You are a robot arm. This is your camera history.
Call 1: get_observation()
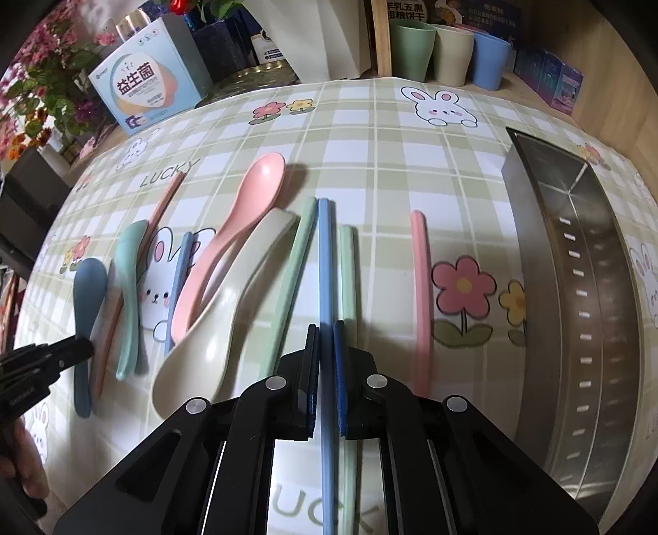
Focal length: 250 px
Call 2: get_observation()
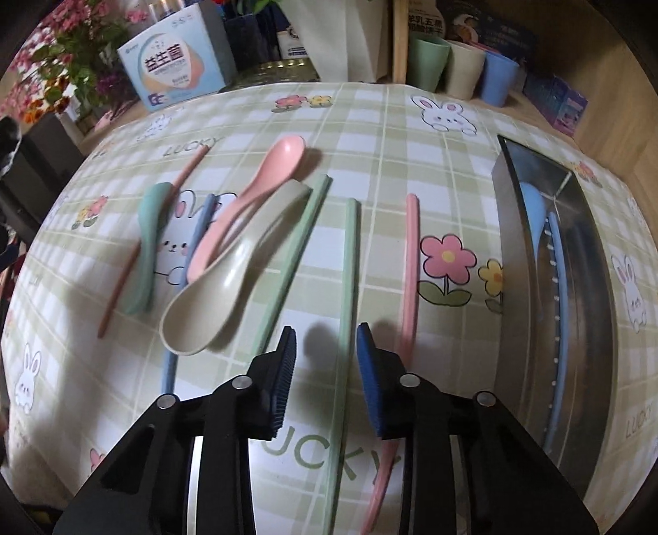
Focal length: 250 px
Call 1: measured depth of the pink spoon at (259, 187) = 16.9 centimeters
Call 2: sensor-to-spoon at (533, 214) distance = 14.5 centimeters
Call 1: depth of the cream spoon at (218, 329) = 12.6 centimeters
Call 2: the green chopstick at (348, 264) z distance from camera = 16.0 centimeters
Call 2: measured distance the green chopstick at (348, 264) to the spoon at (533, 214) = 15.4 centimeters
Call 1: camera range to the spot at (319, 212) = 16.5 centimeters
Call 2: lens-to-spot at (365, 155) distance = 21.0 centimeters
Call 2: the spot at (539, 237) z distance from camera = 14.3 centimeters
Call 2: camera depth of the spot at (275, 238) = 17.3 centimeters
